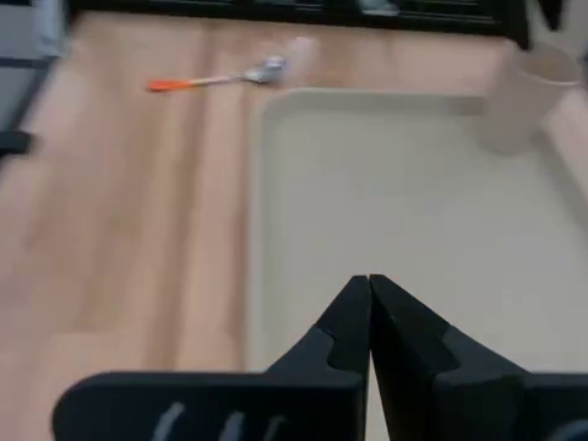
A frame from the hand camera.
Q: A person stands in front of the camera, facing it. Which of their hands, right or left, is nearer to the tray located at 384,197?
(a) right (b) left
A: b
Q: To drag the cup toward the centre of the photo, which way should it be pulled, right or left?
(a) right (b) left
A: b
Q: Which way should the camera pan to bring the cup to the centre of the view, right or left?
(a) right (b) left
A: a
